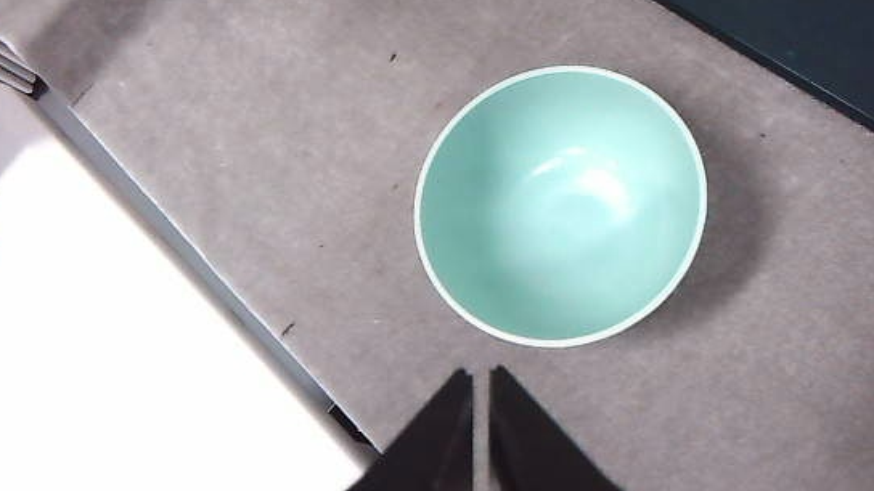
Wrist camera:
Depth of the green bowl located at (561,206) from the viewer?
about 0.345m
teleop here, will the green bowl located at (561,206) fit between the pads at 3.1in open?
no
